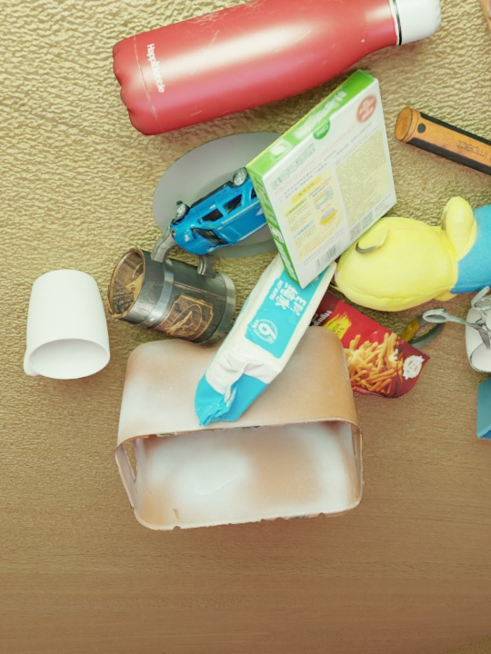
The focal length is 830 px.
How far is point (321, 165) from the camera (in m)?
0.731
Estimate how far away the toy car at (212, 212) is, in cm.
76.6
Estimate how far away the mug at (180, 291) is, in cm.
84.8
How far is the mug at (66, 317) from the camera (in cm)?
86.4
